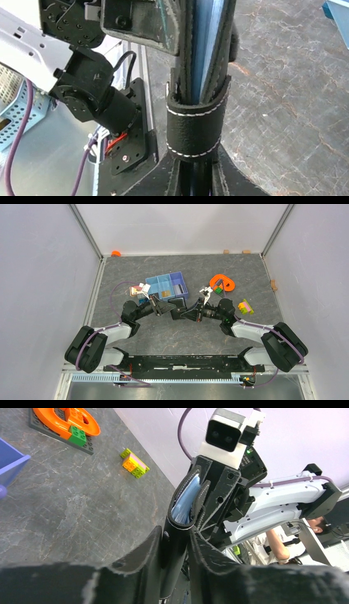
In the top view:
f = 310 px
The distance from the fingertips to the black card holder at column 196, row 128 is 0.044 metres.
